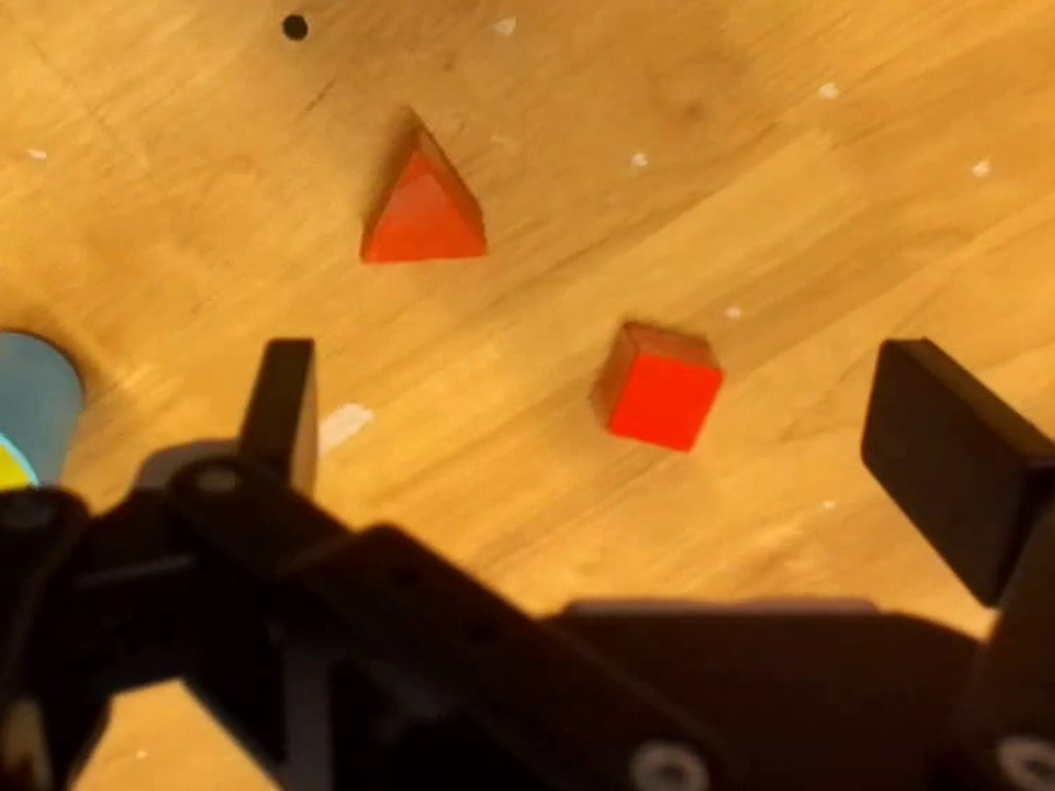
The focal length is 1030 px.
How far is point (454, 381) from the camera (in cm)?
45.2
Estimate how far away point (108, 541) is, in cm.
11.0
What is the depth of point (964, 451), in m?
0.13
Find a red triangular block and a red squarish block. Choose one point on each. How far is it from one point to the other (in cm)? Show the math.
Red triangular block: at (424, 213), depth ≈ 38.1 cm
Red squarish block: at (666, 399), depth ≈ 42.3 cm
Gap across the image ≈ 12.4 cm
Depth gap = 42.3 - 38.1 = 4.2 cm
Straight-line distance = √(gap across the image² + depth gap²) = √(12.4² + 4.2²) = 13.1 cm
